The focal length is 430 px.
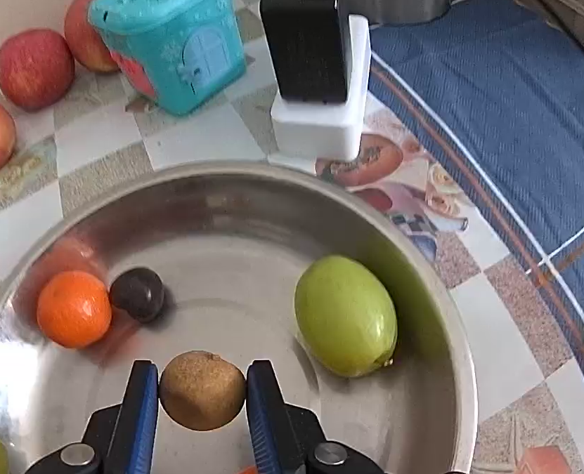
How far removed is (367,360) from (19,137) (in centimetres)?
33.4

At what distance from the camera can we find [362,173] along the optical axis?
24.5 centimetres

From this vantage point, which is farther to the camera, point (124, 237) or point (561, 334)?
point (124, 237)

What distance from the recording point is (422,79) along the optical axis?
278mm

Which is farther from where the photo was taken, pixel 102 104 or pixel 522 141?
pixel 102 104

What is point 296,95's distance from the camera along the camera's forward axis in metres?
0.230

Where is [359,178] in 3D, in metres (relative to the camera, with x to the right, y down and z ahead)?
(0.039, -0.033, 0.243)

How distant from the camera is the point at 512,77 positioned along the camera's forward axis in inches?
10.82

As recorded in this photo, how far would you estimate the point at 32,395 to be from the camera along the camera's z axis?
0.186 meters

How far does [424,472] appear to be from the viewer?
0.467 feet

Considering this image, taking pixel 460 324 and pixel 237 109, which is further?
pixel 237 109

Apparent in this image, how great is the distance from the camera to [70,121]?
30.7 cm

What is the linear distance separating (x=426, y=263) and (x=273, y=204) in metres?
0.080

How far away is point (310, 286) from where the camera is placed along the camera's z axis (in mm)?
176

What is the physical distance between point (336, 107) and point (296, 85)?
0.084 feet

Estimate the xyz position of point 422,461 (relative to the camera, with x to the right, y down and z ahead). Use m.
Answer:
(0.055, 0.084, 0.146)

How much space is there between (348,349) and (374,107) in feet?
0.561
